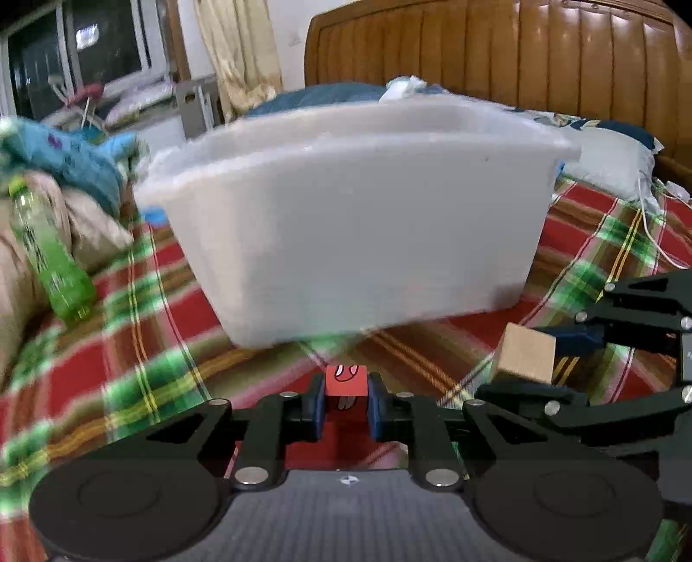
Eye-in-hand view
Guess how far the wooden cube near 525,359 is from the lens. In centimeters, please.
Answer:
Around 13.8 centimeters.
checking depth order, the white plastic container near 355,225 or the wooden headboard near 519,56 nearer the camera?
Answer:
The white plastic container is closer.
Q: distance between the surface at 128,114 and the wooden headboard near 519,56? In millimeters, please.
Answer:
About 2046 millimeters, straight-line.
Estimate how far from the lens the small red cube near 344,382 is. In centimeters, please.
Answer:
I'd estimate 13.4 centimeters.
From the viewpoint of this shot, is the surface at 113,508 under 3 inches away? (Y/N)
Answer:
Y.
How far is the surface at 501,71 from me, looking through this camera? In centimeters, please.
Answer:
About 66.1 centimeters.
